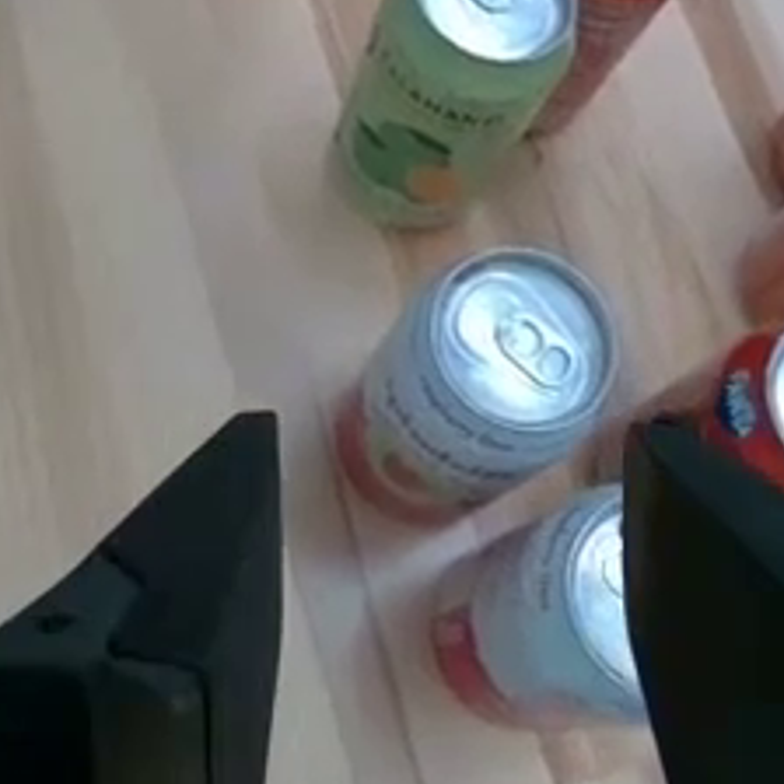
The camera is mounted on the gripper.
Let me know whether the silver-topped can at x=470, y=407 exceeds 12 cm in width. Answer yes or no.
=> No
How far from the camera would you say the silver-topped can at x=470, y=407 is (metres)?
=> 0.31 m
